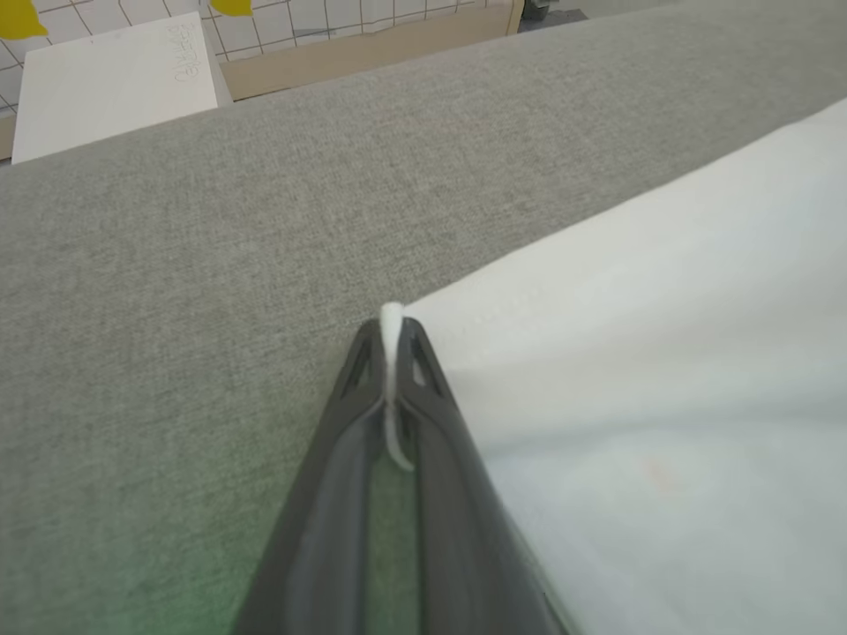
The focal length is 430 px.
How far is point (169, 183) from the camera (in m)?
0.116
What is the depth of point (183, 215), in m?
0.110
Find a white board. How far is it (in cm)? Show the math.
Location: (111, 79)
Endpoints: (18, 108), (214, 54)
Apparent size = √((214 − 18)² + (108 − 54)²) = 203 px
True size ≈ 22.3 cm
Distance = focal length × true size ÷ apparent size = 430 × 22.3 ÷ 203 = 47.2 cm
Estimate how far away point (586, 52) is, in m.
0.134
